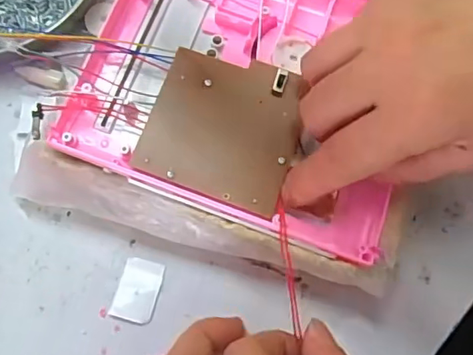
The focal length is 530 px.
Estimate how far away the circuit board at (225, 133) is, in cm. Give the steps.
Edge pixels: (154, 101), (297, 154)
Real span ≈ 7.5 cm
Span in pixels = √((297 - 154)² + (154 - 101)²) = 153 px
Depth = focal length · real span / span in pixels = 530 · 7.5 / 153 = 26.0 cm
